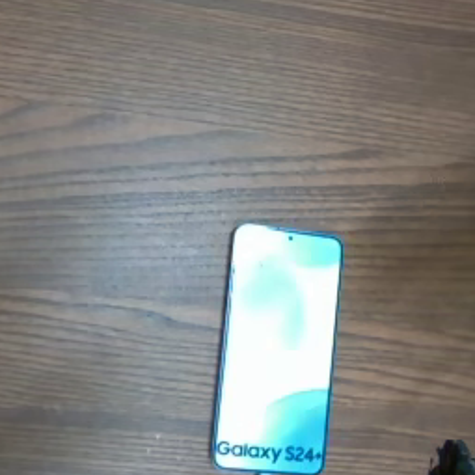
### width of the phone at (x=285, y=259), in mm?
74 millimetres

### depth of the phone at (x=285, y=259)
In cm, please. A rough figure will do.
40 centimetres

